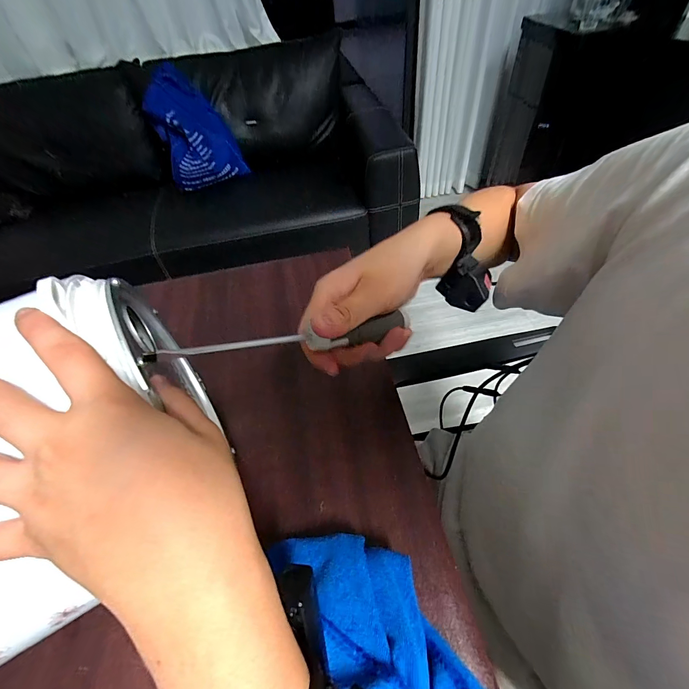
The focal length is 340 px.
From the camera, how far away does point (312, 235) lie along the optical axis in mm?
1334

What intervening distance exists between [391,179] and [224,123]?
0.748m

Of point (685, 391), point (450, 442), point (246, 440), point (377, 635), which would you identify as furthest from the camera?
point (450, 442)

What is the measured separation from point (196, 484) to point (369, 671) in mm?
162

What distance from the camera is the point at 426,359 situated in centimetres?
53.5

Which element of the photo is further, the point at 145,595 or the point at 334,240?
the point at 334,240

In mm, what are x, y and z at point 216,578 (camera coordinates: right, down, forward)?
(-48, 89, 129)

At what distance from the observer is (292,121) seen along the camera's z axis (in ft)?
4.977

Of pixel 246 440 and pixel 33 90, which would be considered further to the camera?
pixel 33 90

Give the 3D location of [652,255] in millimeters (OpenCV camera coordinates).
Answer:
(178, -51, 196)

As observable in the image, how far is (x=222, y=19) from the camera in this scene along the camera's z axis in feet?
4.573

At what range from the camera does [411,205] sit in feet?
4.408

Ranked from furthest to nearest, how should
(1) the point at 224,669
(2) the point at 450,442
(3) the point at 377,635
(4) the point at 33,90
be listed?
(4) the point at 33,90 → (2) the point at 450,442 → (3) the point at 377,635 → (1) the point at 224,669

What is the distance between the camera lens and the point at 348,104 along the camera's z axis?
1.531m

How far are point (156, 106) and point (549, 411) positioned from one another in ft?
5.670

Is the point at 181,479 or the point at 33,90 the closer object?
the point at 181,479

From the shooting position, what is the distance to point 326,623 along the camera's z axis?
22.5cm

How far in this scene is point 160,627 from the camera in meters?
0.125

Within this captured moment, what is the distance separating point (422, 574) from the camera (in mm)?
271

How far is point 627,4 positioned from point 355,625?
6.818ft

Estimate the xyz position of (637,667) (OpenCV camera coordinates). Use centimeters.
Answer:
(16.1, 17.8, 18.7)

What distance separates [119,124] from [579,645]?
6.639ft

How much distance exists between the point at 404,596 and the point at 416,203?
137.5cm
